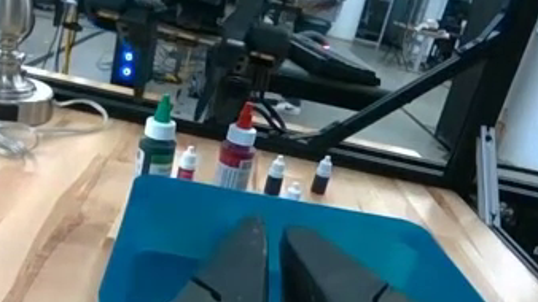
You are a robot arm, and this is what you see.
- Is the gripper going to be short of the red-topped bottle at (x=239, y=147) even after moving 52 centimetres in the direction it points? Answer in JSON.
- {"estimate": false}
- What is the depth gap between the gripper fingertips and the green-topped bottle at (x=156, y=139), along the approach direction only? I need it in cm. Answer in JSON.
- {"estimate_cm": 35.7}
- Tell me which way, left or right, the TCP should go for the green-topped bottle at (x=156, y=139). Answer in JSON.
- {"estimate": "left"}
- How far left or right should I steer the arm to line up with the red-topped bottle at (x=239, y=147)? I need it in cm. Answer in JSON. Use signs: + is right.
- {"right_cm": -0.5}
